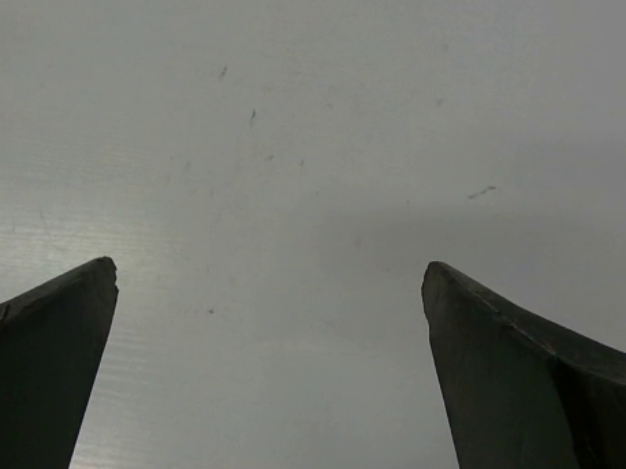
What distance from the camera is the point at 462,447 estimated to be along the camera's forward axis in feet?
0.390

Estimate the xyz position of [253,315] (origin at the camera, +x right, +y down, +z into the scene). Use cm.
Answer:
(-3.4, 4.6, 31.0)

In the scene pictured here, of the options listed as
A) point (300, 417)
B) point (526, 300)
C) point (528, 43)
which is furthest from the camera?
point (528, 43)

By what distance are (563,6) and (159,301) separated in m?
0.326

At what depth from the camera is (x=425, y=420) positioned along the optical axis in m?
0.306

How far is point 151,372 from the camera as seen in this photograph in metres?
0.300

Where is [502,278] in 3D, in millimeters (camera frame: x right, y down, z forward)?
(111, 26, 324)

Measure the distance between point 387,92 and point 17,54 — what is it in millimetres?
238

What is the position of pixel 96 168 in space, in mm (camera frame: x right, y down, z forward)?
(-132, -40, 318)

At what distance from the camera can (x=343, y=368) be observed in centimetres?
30.8

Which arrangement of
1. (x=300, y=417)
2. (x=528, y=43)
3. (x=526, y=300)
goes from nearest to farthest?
1. (x=300, y=417)
2. (x=526, y=300)
3. (x=528, y=43)

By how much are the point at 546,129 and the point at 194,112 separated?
0.728 ft

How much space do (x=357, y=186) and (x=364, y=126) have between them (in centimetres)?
3.9

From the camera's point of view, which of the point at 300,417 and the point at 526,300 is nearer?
the point at 300,417

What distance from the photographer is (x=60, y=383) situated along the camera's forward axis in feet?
0.374

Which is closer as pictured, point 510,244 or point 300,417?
point 300,417

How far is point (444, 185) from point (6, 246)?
0.264 metres

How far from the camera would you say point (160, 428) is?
0.967 ft

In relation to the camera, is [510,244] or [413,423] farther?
[510,244]

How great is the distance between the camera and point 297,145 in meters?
0.330

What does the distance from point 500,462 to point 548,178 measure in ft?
0.903

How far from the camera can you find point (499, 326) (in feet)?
0.322

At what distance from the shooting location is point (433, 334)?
142 millimetres
